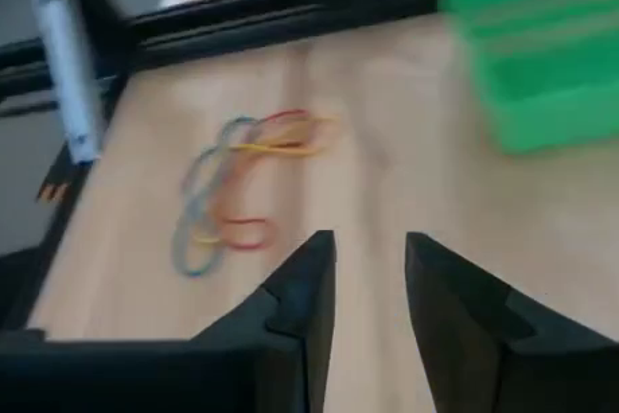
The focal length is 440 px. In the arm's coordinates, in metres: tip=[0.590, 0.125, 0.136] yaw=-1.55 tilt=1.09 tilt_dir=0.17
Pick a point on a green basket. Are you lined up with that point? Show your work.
Green basket: pixel (599, 43)
Where the gripper would land, going straight down: (427, 386)
Offset right in the image: about 0.154 m
Offset up in the image: about 0.218 m
Image right, in the arm's axes = (cos(yaw), sin(yaw)) = (cos(-1.55), sin(-1.55)) = (0.021, -1.000)
Image up, in the arm's axes = (-sin(yaw), cos(yaw)) = (1.000, 0.021)
Move = offset right * image right + offset up * image up = 0.154 * (0.021, -1.000) + 0.218 * (1.000, 0.021) = (0.221, -0.149) m
Target = tip + move = (0.590, 0.125) + (0.221, -0.149) = (0.811, -0.024) m
Distance to move = sqrt(0.221^2 + (-0.149)^2) = 0.267 m
Lined up (within 0.02 m)? 0.267 >= 0.02, so no
